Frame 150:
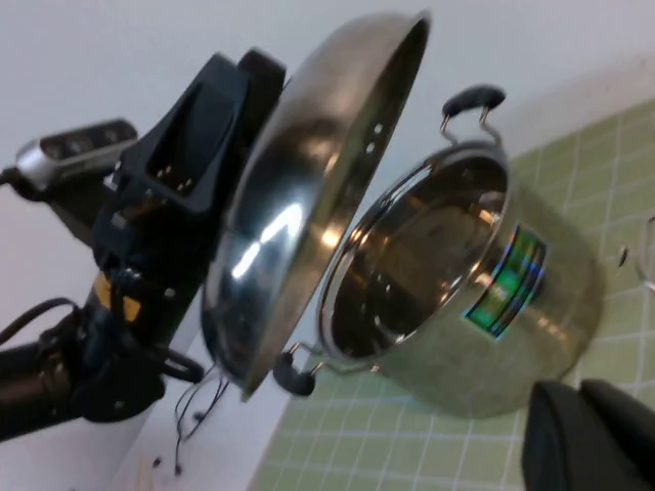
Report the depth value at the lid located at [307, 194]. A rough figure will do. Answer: Approx. 9 in
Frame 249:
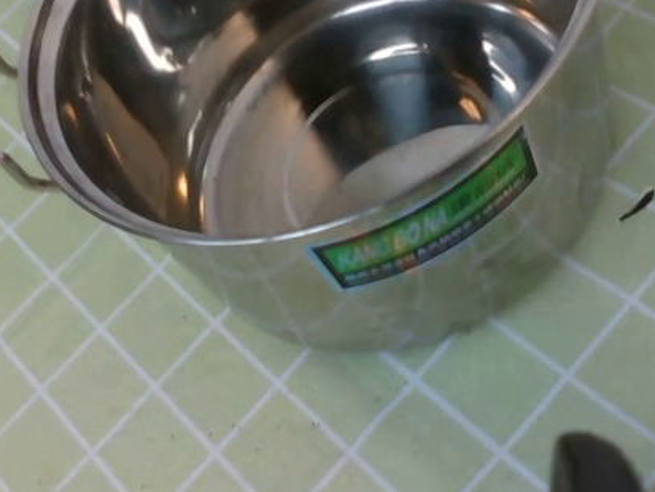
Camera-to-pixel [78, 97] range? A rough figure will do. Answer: Approx. 16 in
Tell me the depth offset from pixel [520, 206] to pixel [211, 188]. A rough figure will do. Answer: Approx. 5 in
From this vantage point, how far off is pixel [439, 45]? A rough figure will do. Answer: Approx. 18 in
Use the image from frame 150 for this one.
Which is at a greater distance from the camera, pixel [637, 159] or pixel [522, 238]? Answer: Pixel [637, 159]
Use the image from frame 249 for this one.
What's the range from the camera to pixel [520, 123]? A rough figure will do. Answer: Approx. 12 in
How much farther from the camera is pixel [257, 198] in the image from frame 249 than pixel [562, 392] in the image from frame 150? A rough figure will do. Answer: 14 in
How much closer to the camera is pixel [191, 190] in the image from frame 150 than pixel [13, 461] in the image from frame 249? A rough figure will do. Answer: 6 in
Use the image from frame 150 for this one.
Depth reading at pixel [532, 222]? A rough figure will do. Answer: Approx. 17 in
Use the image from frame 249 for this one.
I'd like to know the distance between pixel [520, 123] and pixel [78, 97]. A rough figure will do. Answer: Approx. 8 in
